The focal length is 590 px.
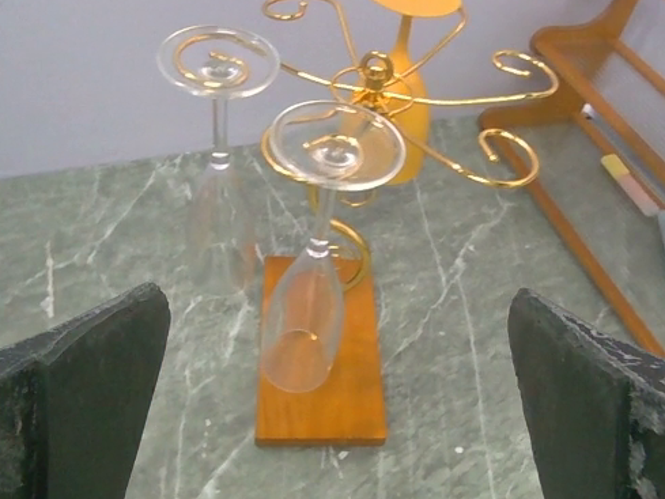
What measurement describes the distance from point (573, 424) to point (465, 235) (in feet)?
2.16

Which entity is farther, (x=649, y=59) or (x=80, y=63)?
(x=649, y=59)

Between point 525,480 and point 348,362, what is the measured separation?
0.654 feet

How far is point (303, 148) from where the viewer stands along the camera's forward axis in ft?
0.96

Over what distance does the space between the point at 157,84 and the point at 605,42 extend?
2.051 feet

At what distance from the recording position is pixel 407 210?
0.77 meters

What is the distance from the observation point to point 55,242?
2.199ft

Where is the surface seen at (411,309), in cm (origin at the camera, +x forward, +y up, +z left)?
(66.3, -6.7, -9.0)

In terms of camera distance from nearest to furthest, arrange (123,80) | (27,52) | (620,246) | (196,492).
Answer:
(196,492)
(27,52)
(123,80)
(620,246)

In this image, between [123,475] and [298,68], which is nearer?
[123,475]

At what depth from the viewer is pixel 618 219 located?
784mm

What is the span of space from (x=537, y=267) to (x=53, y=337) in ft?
2.27

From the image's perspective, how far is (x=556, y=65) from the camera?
2.502 ft

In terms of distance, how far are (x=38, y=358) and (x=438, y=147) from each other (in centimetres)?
81.0

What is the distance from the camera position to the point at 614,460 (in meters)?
0.09

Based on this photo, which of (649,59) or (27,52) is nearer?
(27,52)

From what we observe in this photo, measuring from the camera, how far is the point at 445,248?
2.401 feet

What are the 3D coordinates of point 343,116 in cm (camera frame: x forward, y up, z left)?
(31.0, 7.1, -0.6)

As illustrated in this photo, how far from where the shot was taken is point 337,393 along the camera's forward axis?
0.57m

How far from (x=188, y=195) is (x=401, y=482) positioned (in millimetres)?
423

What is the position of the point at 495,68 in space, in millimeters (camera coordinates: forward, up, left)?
(860, 272, -246)

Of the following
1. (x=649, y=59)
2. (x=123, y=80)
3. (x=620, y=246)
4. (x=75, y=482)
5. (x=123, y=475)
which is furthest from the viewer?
(x=649, y=59)

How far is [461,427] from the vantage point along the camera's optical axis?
22.71 inches
